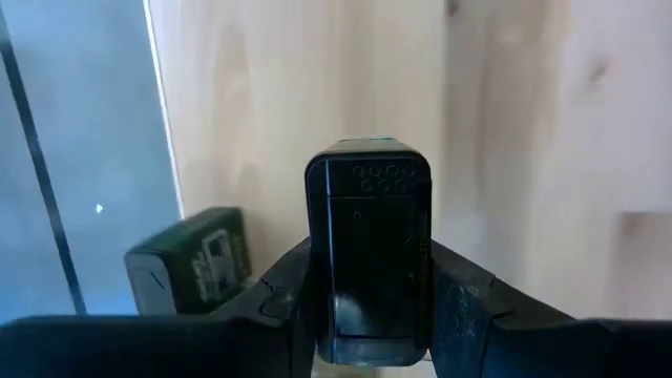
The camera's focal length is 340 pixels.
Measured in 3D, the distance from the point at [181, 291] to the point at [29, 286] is 222.5 cm.
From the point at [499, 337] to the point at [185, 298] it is 18.1 cm.
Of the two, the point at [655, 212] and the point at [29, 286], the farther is the point at [29, 286].
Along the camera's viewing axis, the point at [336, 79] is 21.0 cm out.
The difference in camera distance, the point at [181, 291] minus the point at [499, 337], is 13.3 cm.
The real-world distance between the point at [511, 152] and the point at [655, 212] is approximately 9.8 cm.
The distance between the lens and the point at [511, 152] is 23.4 cm.
